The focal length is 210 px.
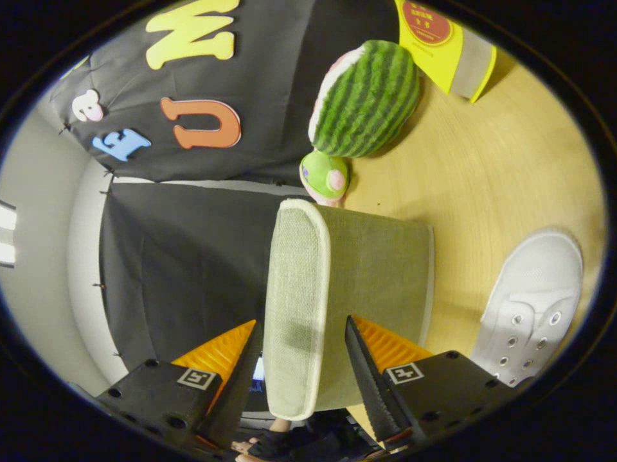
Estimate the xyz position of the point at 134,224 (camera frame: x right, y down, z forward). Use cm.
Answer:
(-105.0, -4.8, 92.0)

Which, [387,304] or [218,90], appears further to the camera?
[218,90]

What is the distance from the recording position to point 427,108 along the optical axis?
20.5 cm

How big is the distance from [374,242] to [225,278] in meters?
0.999

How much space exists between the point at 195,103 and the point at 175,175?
0.576 metres

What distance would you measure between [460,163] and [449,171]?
0.070ft

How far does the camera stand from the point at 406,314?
0.604 feet

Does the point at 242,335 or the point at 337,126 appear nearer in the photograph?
the point at 242,335

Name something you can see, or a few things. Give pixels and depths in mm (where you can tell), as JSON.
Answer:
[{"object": "fuzzy plush melon", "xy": [366, 99], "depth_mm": 217}, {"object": "wall", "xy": [31, 192]}, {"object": "box", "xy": [353, 289], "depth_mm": 157}]

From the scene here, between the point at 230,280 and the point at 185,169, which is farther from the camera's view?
the point at 230,280

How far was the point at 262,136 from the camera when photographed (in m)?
0.657

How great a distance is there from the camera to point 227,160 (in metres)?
0.800

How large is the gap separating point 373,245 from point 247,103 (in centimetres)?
60.5

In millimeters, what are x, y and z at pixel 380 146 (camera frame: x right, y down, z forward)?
(123, -164, 308)

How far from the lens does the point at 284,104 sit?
50.0 centimetres

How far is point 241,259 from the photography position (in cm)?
102.0

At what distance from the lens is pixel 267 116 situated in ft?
1.805

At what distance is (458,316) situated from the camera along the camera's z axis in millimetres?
161
